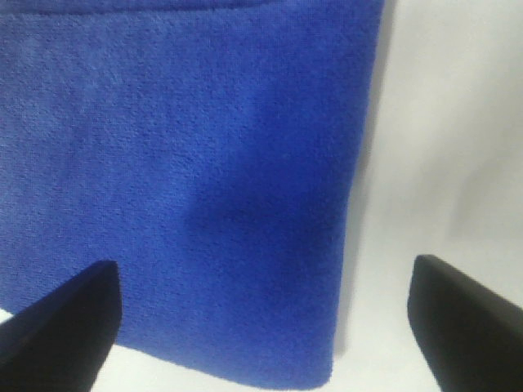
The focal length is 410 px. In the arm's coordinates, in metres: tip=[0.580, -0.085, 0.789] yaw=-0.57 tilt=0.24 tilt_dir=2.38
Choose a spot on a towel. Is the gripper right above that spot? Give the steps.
Towel: at (188, 163)
Spot straight below the gripper: (276, 252)
Error right in the picture ≈ -0.031 m
Error up in the picture ≈ 0.029 m
Picture right, in the arm's axes = (cos(yaw), sin(yaw)) = (cos(-0.57), sin(-0.57)) = (0.842, -0.540)
Picture up, in the arm's axes = (-sin(yaw), cos(yaw)) = (0.540, 0.842)
Move = error right × picture right + error up × picture up = -0.031 × (0.842, -0.540) + 0.029 × (0.540, 0.842) = (-0.010, 0.041) m
Target = tip + move = (0.580, -0.085) + (-0.010, 0.041) = (0.570, -0.044) m
Length of the move = √((-0.010)² + 0.041²) = 0.042 m
Lined up (within 0.02 m)? 0.042 ≥ 0.02, so no
